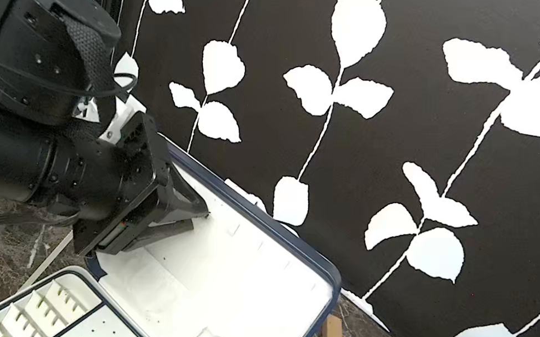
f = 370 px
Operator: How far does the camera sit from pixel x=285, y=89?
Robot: Roughly 64.9 centimeters
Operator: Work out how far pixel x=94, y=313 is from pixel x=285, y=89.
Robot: Roughly 44.6 centimeters
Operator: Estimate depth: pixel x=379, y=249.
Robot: Roughly 63.1 centimeters
